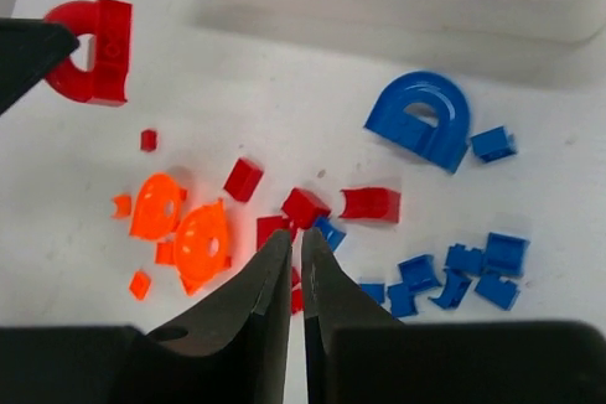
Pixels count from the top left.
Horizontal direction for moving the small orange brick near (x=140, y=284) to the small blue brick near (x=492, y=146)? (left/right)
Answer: right
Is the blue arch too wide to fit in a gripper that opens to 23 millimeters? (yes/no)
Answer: Yes.
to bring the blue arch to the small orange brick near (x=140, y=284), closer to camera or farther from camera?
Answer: farther
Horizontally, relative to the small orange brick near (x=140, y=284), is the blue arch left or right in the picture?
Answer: right
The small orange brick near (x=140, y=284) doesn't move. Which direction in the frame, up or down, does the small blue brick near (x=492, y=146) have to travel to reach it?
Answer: down
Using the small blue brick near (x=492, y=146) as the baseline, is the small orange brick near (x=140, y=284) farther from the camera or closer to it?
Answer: farther
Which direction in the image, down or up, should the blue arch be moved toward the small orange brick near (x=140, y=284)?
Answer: down
